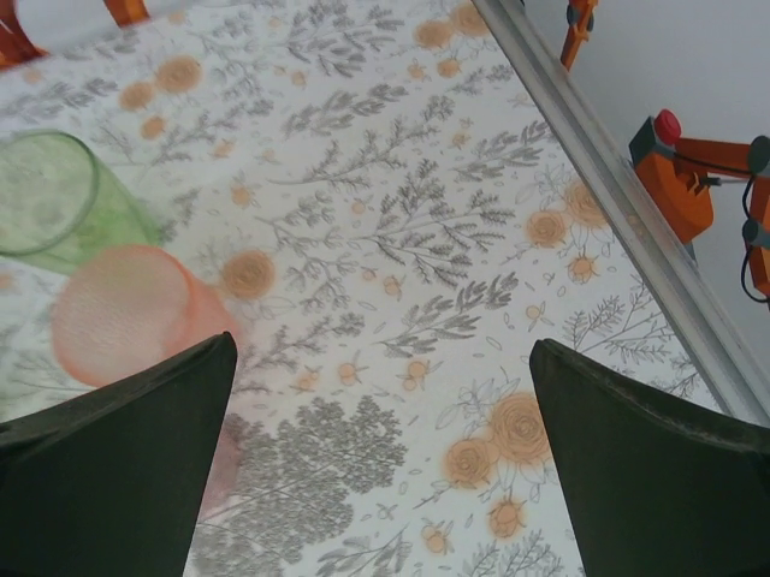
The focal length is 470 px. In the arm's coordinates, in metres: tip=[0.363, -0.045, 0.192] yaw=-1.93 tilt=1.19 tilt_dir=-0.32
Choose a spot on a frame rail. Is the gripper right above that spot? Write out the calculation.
Frame rail: pixel (626, 204)
Spot straight below the gripper: (413, 397)
Gap right in the picture ≈ 0.161 m
Gap up in the picture ≈ 0.141 m
Picture right, in the arm's axes = (cos(yaw), sin(yaw)) = (cos(-1.93), sin(-1.93)) = (-0.352, -0.936)
Picture up, in the arm's axes = (-sin(yaw), cos(yaw)) = (0.936, -0.352)
Move = gap right × picture right + gap up × picture up = 0.161 × (-0.352, -0.936) + 0.141 × (0.936, -0.352) = (0.075, -0.200) m
Target = tip + move = (0.363, -0.045) + (0.075, -0.200) = (0.438, -0.245) m
Distance to move = √(0.075² + (-0.200)²) = 0.214 m
Lined up (within 0.02 m)? 0.214 ≥ 0.02, so no
